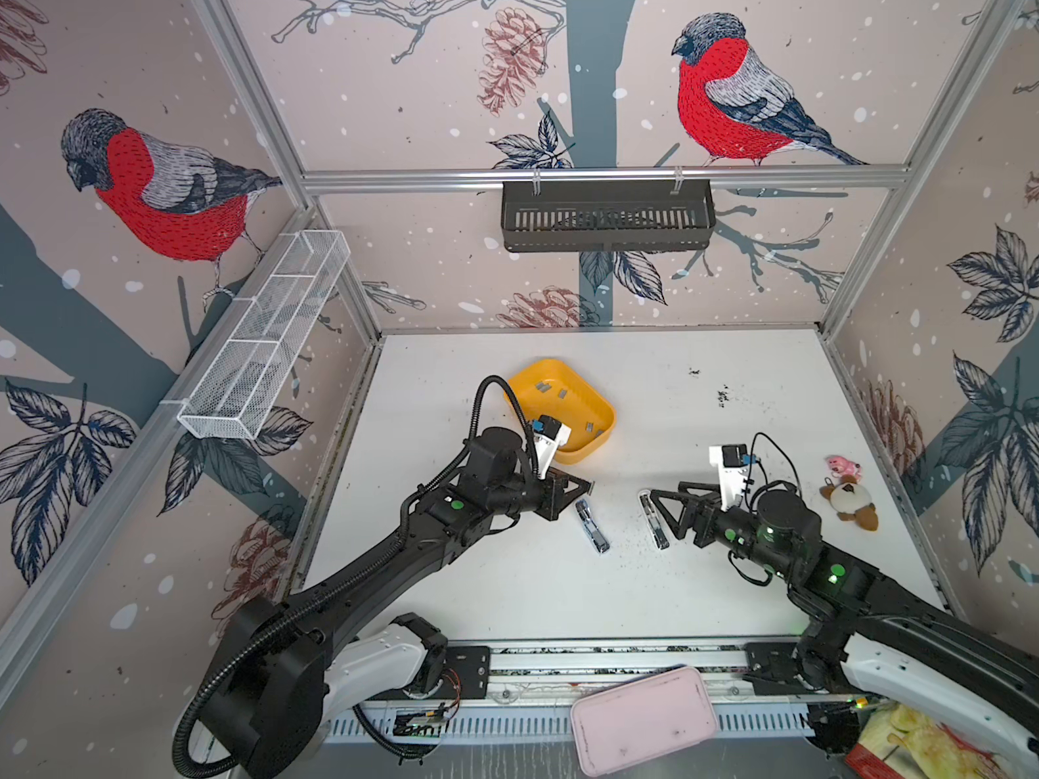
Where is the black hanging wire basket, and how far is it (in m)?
(577, 217), 1.074 m
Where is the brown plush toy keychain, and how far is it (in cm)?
(842, 490), 91.6 cm
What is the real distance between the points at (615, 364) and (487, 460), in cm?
59.5
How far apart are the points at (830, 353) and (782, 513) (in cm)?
81.1
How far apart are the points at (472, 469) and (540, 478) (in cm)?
12.1
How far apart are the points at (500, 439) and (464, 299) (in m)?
0.659
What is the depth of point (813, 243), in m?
1.088
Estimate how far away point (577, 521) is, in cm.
89.5
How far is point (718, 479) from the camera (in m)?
0.675
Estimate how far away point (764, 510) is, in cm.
58.2
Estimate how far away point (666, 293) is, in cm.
121.0
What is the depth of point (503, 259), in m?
1.129
